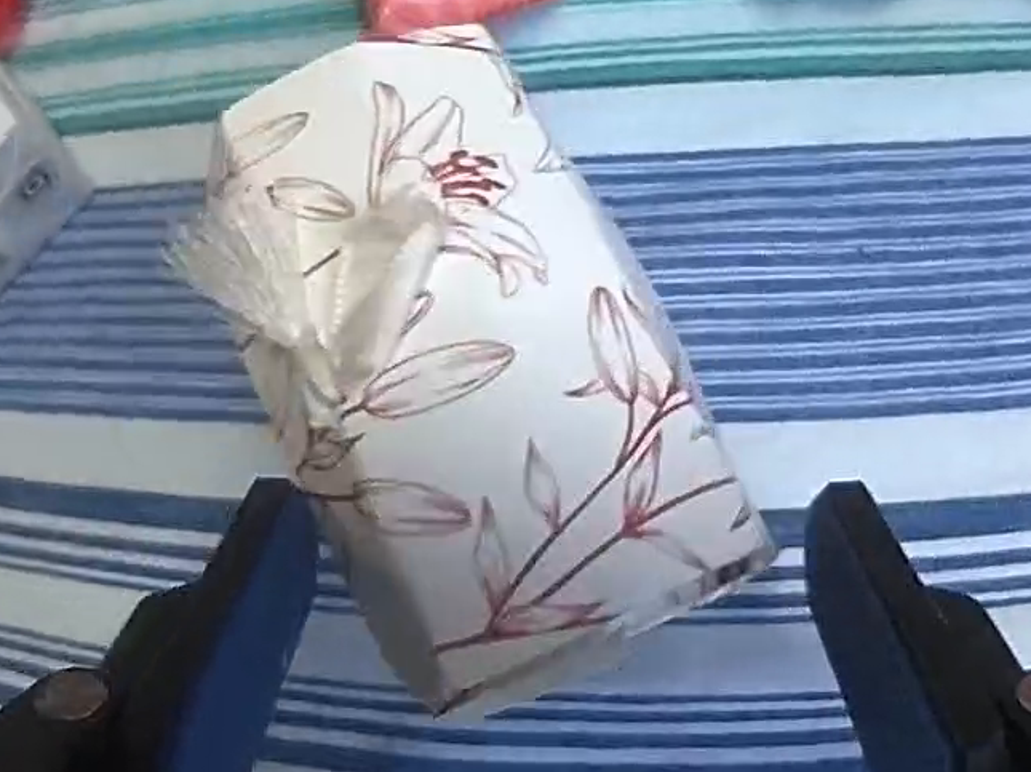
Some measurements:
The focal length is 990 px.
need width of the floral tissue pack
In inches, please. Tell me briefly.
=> The floral tissue pack is approximately 1.8in in width.
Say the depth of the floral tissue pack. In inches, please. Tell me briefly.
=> Along the camera's viewing axis, the floral tissue pack is 4.0in out.
